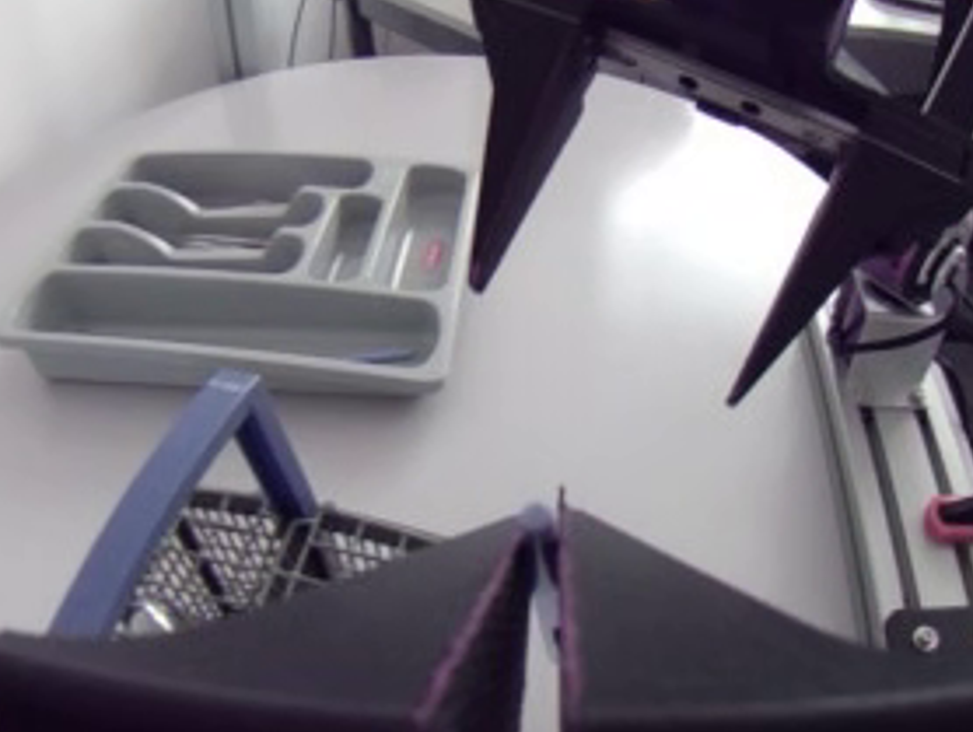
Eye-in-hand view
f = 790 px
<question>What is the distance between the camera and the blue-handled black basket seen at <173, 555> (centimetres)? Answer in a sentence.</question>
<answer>The depth is 29.7 cm.</answer>
